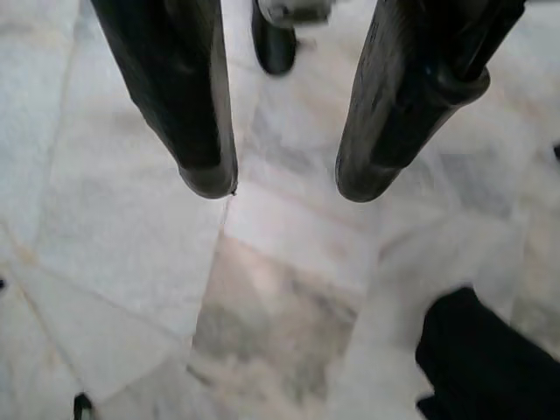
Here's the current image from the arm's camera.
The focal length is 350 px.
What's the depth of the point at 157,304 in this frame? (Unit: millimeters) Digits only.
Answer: 653
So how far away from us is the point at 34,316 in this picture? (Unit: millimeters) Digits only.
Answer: 649
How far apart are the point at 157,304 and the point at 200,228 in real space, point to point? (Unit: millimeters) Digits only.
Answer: 169
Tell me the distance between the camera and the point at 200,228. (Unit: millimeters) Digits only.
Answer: 634
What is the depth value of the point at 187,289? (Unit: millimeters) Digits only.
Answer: 651
